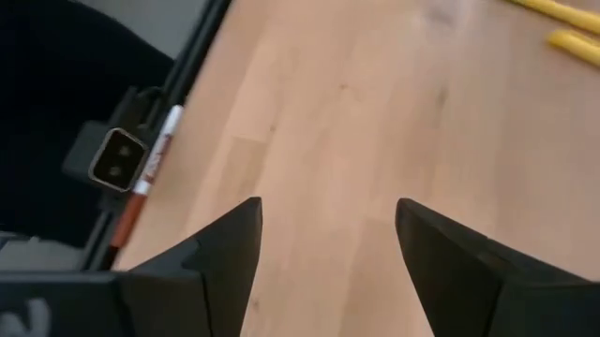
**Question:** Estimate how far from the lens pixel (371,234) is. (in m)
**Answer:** I'd estimate 0.237 metres.

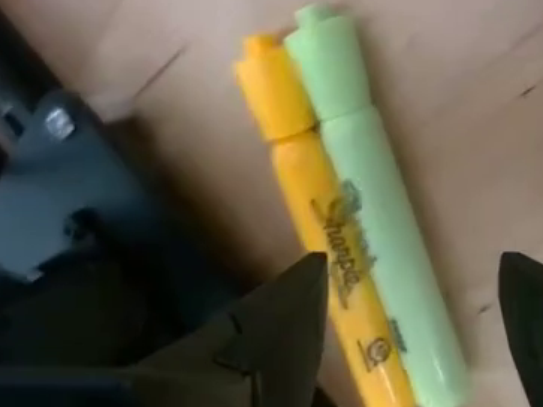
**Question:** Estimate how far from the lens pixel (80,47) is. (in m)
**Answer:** I'd estimate 0.199 metres.

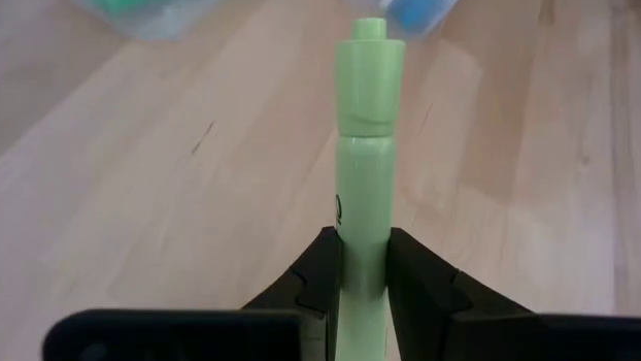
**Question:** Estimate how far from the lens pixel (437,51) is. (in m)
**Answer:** I'd estimate 0.290 metres.

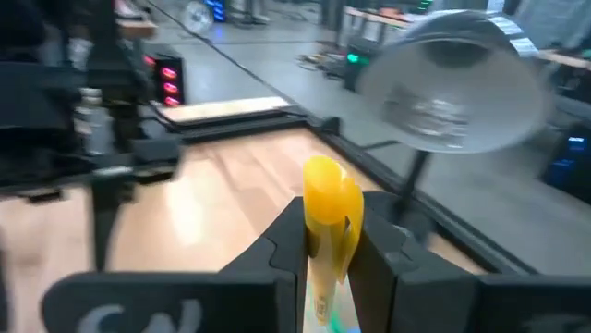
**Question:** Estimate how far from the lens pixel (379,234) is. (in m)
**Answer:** I'd estimate 0.075 metres.

